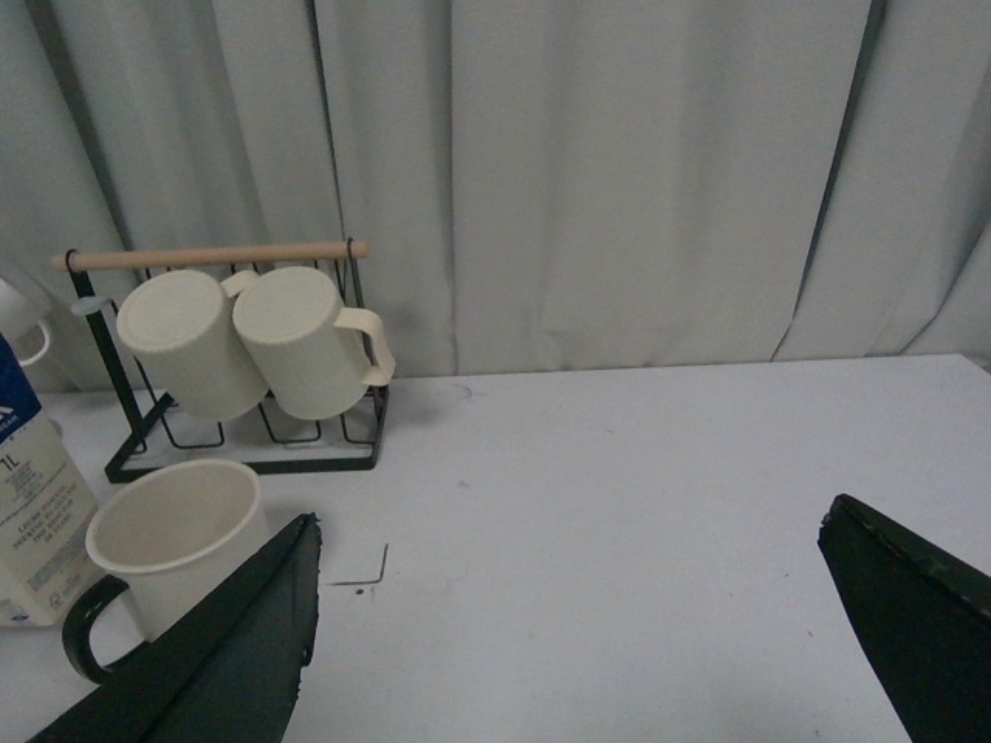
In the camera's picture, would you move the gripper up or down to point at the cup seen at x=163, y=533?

down

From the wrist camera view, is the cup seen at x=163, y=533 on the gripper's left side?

yes

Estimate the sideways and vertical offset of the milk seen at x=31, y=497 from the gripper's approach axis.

left 26 centimeters / down 15 centimeters

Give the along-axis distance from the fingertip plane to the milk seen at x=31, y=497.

~18 centimeters

